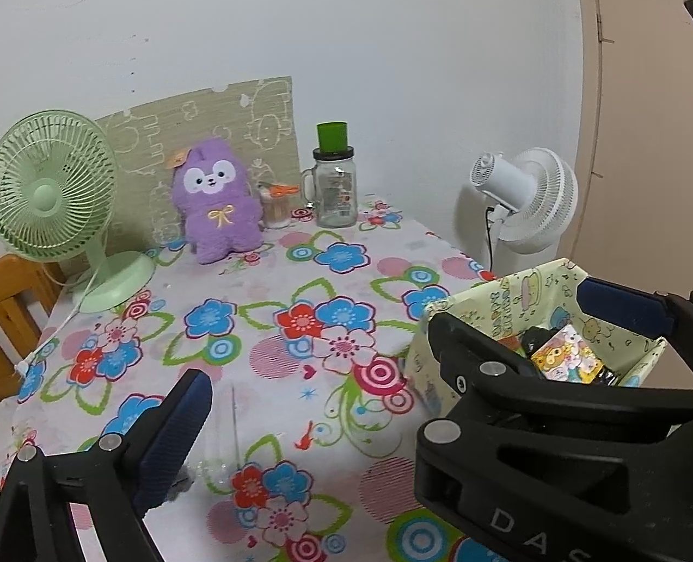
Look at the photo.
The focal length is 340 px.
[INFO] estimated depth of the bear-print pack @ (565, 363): 9.2 in
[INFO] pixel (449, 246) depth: 20.9 in
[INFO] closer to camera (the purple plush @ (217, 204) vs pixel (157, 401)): Pixel (157, 401)
